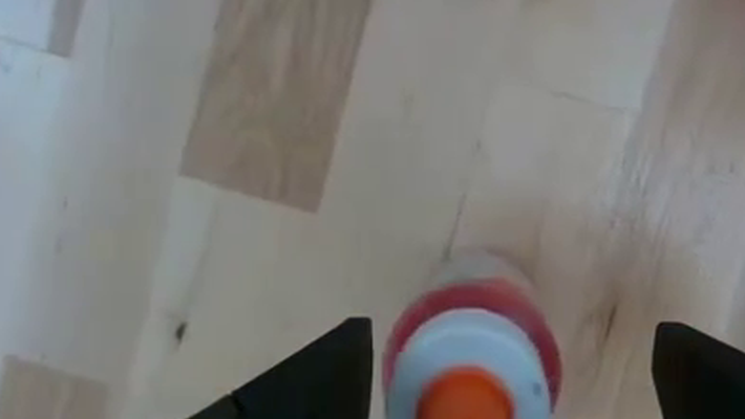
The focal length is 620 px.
From the jaws, how far left or right is the orange nozzle at (463, 418), in centimeters?
Answer:
left by 1.0
how much up/down does the arm need to go, in the gripper's own frame, to face the orange nozzle at (463, 418) straight on
Give it in centimeters.
Answer:
down by 0.1
